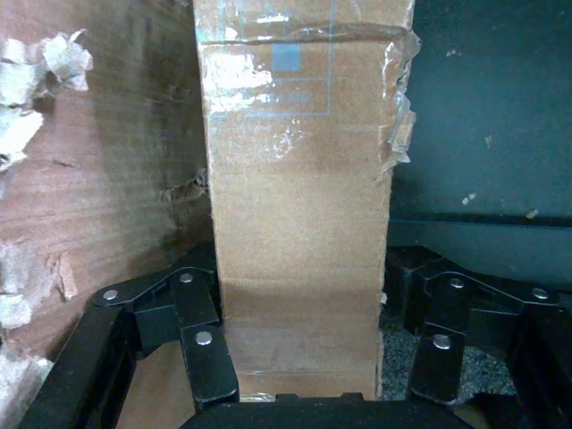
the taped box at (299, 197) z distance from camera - 11.3 cm
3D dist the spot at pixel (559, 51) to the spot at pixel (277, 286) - 28.4 cm
